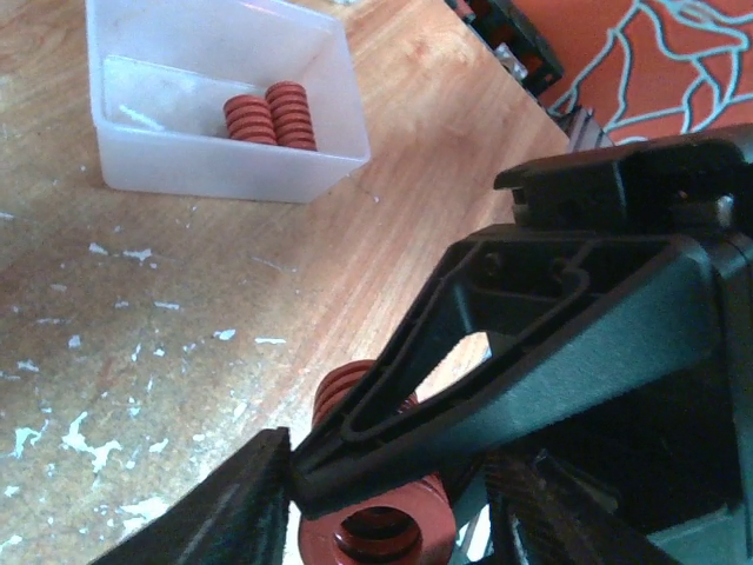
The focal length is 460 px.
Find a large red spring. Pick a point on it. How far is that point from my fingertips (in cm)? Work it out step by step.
Where the fingertips would meet: pixel (387, 449), depth ≈ 9.5 cm
Large red spring: pixel (247, 112), depth ≈ 29.0 cm
Ahead = object depth - fingertip depth = 29.0 - 9.5 = 19.5 cm
Right of the fingertips ≈ -8.8 cm
Down from the fingertips ≈ -14.5 cm
Total distance = sqrt(ahead^2 + right^2 + down^2) = sqrt(19.5^2 + (-8.8)^2 + (-14.5)^2) = 25.8 cm
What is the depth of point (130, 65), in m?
0.280
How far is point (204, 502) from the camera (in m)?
0.062
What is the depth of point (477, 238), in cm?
11.9
